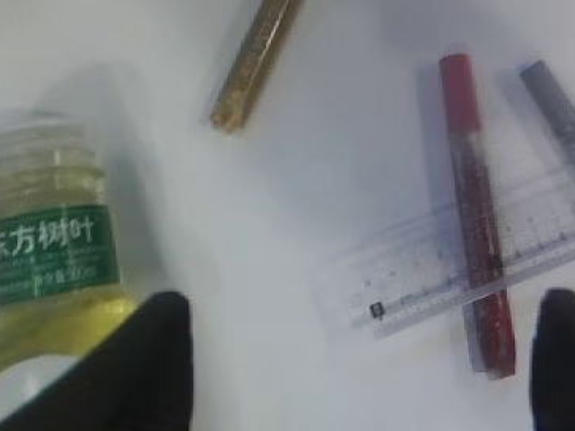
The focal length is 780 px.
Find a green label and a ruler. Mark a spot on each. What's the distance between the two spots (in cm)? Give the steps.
Green label: pixel (43, 252), depth ≈ 25.0 cm
Ruler: pixel (403, 276), depth ≈ 31.2 cm
Gap across the image ≈ 12.1 cm
Depth gap = 31.2 − 25.0 = 6.2 cm
Straight-line distance = √(gap across the image² + depth gap²) = √(12.1² + 6.2²) = 13.6 cm
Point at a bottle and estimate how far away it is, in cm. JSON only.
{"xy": [57, 295], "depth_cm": 24.8}
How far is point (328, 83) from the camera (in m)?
0.324
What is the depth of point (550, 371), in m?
0.110
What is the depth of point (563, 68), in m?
0.339
